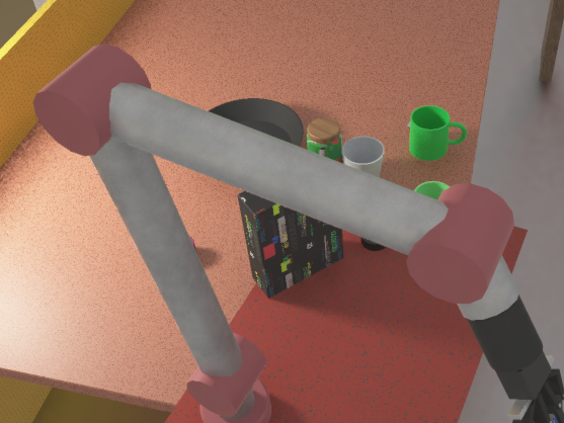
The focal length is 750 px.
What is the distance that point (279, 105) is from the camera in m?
1.616

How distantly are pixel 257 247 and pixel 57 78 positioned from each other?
1.776ft

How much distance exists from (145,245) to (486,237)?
0.395m

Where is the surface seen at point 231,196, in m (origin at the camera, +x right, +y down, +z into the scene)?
(-0.100, -0.029, 1.494)

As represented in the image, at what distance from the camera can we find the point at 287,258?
4.155ft

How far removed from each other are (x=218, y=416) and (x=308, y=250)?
1.042ft

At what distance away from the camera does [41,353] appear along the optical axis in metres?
1.277

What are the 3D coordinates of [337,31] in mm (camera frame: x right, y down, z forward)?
(140, -454, 1871)

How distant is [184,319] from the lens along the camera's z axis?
3.147ft

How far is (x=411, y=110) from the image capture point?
5.350ft

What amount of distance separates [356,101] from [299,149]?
96.4cm

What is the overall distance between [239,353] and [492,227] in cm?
47.3

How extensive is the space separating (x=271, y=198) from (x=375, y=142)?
2.444 ft

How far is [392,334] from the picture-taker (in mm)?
1234

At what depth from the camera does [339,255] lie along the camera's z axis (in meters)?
1.344

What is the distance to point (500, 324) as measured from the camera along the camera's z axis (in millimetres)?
717

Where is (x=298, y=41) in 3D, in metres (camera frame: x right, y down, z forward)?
(0.040, -0.423, 1.854)

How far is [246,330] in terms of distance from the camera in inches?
49.91
